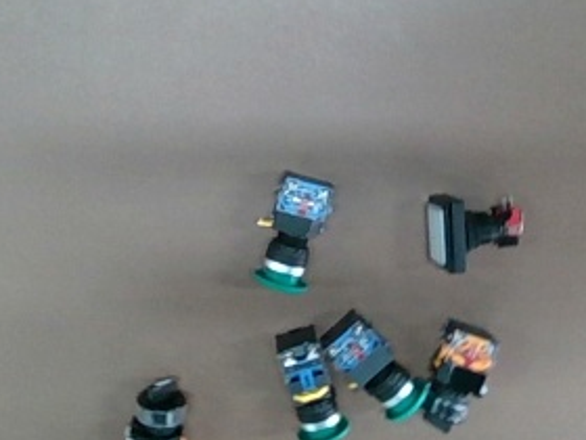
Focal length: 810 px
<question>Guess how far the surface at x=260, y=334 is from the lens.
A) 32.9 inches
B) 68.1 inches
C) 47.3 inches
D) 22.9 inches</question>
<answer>D</answer>
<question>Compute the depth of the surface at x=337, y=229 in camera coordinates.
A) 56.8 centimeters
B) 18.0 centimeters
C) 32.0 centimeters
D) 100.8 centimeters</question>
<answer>A</answer>
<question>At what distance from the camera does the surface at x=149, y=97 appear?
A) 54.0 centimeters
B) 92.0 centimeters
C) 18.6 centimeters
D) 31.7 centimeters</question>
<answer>A</answer>
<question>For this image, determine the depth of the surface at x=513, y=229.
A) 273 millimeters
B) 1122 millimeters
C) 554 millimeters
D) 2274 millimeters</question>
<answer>C</answer>
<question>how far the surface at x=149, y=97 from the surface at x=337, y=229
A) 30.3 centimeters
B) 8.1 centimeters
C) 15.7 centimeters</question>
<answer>C</answer>
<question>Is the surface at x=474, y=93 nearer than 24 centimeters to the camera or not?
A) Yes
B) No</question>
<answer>B</answer>
